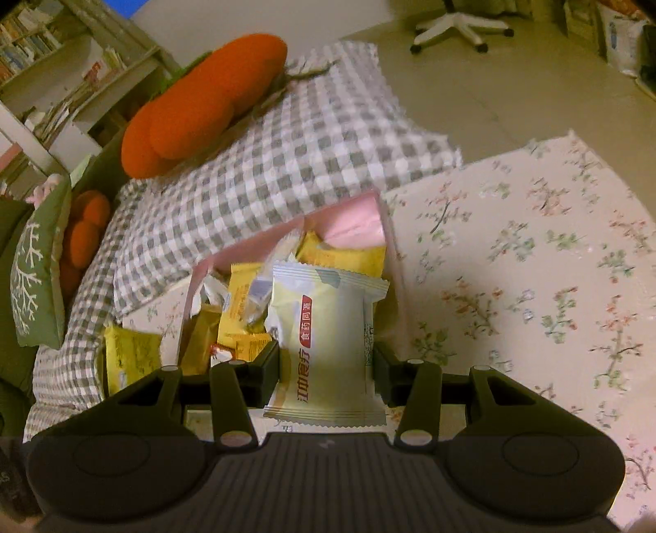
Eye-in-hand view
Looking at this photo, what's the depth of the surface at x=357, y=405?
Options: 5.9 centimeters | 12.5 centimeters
12.5 centimeters
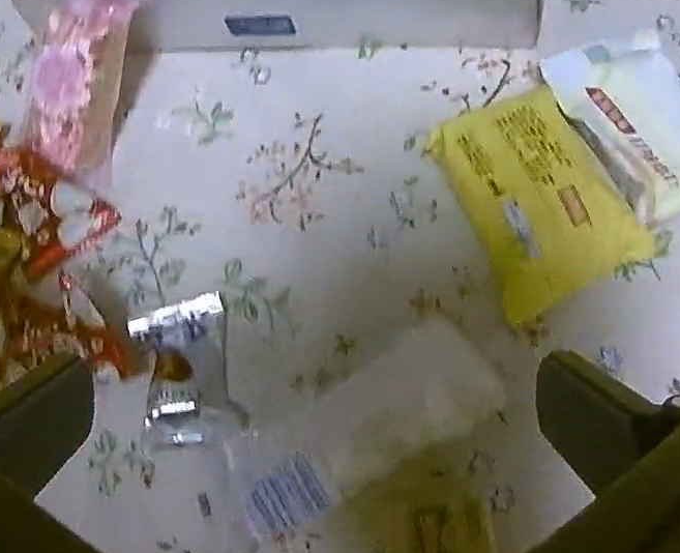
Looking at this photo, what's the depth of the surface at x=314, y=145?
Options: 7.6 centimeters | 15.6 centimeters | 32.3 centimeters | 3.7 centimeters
32.3 centimeters
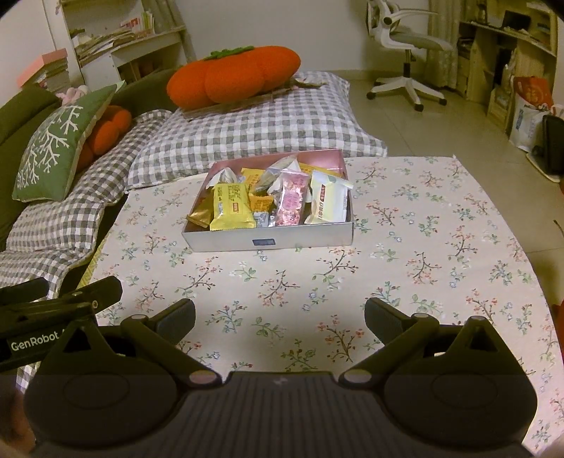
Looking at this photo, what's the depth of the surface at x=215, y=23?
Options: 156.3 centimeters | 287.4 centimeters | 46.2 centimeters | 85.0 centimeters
156.3 centimeters
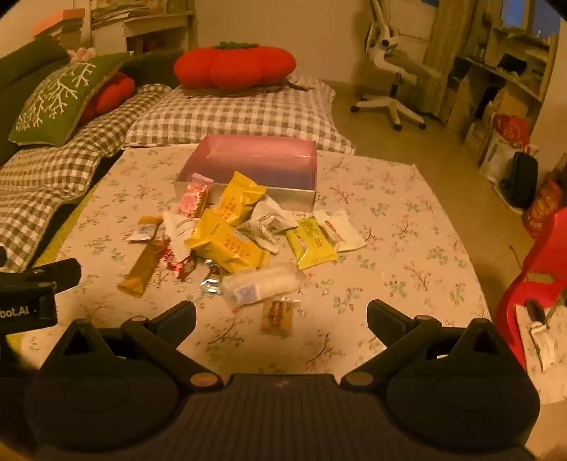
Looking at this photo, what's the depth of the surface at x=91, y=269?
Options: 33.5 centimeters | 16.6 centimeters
33.5 centimeters
